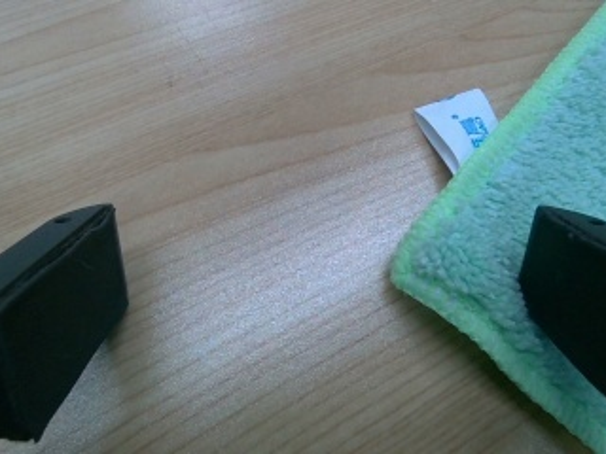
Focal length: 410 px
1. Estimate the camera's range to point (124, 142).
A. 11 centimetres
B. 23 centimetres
A. 11 centimetres
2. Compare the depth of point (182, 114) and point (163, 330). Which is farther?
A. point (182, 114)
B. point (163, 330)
A. point (182, 114)
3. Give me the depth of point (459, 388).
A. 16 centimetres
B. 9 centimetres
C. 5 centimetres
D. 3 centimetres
B. 9 centimetres
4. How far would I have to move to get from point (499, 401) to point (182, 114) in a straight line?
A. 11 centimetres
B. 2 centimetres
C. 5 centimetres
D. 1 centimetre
A. 11 centimetres
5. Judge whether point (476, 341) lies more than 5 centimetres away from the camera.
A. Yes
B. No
A. Yes
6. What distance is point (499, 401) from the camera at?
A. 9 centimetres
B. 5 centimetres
A. 9 centimetres
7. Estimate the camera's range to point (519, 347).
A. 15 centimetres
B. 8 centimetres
B. 8 centimetres
